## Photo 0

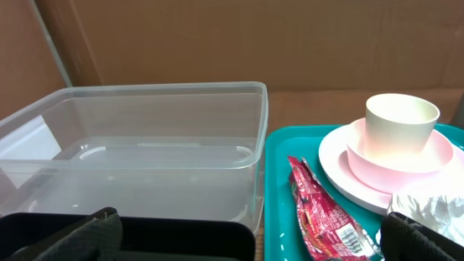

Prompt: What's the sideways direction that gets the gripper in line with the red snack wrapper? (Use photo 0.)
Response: Right.

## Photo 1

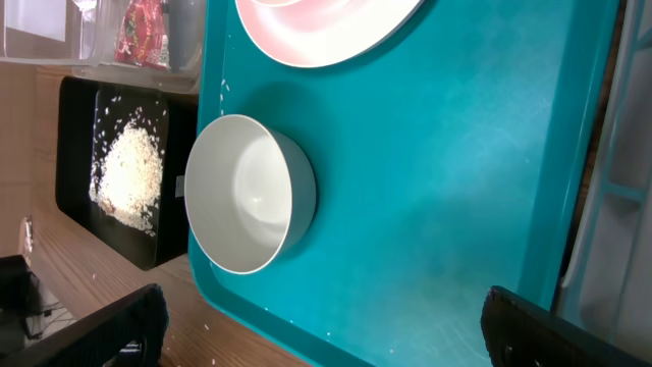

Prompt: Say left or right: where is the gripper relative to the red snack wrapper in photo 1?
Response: Right.

